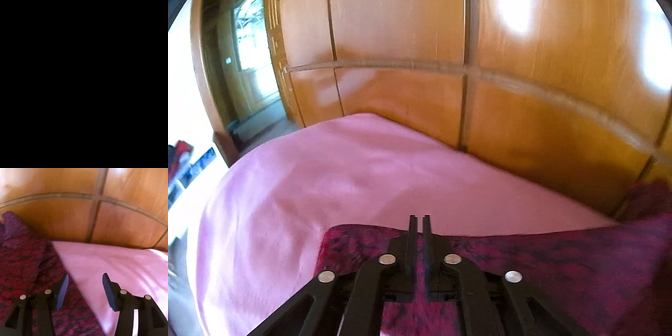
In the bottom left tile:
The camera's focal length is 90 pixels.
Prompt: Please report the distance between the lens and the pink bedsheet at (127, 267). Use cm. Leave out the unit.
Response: 28.3

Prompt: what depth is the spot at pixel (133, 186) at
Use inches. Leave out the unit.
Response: 7.1

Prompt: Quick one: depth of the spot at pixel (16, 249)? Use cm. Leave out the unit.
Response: 20.4

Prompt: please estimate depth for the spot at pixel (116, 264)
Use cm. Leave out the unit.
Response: 28.6

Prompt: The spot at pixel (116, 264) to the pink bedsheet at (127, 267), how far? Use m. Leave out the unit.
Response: 0.042

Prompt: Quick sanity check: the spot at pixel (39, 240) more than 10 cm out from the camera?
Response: Yes.

